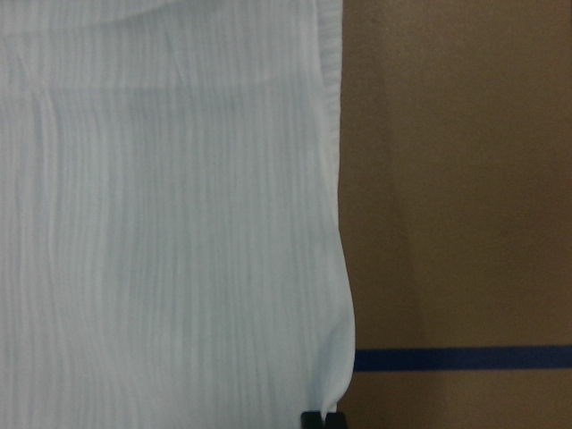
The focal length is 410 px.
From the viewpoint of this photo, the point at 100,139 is 18.4 centimeters away.
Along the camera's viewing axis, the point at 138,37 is 18.0 centimeters out.
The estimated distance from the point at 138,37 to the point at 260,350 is 14.6 centimeters.
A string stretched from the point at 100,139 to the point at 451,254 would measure 15.9 centimeters.
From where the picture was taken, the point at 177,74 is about 17.8 centimeters away.
